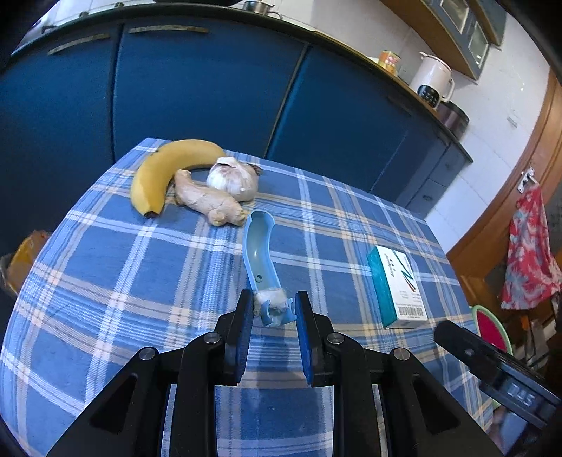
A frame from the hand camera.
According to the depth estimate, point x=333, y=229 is 244 mm from the camera.
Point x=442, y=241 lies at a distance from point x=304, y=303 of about 1501 mm.
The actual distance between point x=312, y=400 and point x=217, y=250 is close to 136 mm.
